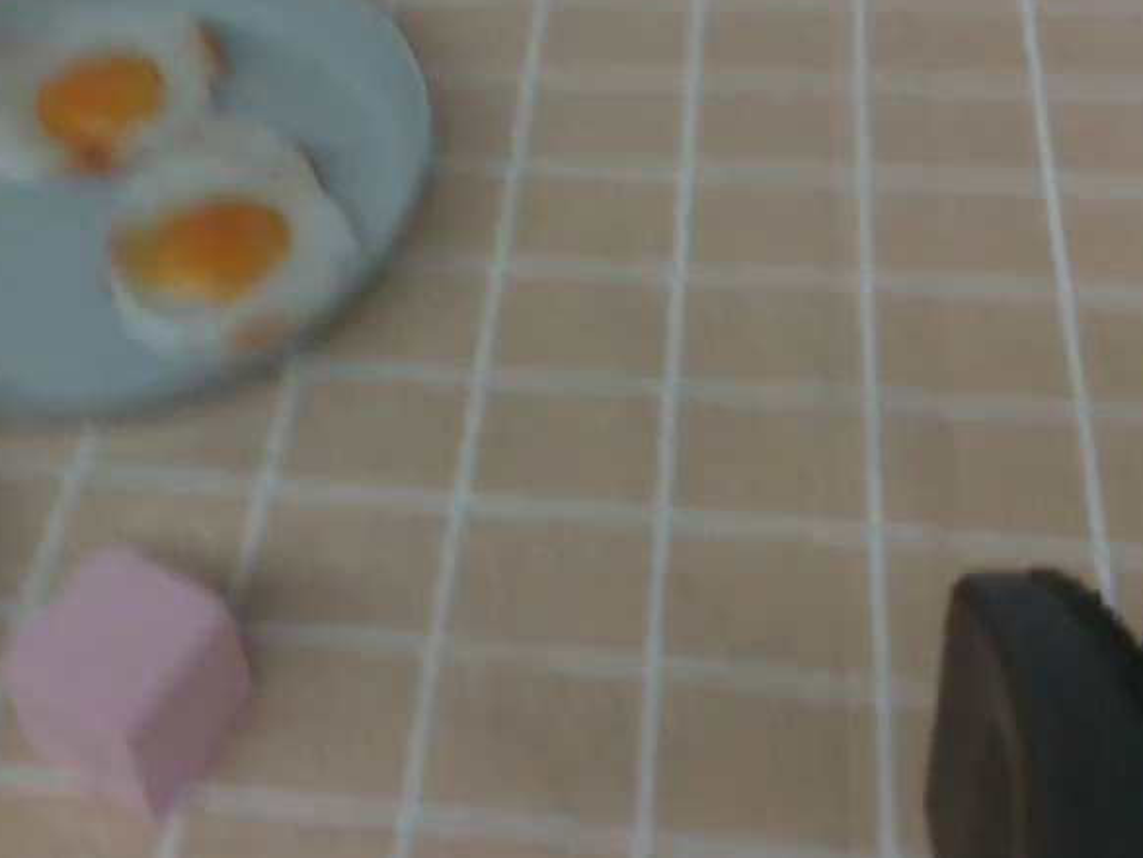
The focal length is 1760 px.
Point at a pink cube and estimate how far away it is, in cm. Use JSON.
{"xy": [121, 671], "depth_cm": 35.5}
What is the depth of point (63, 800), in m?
0.375
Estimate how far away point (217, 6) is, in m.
0.548
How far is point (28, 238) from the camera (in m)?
0.495
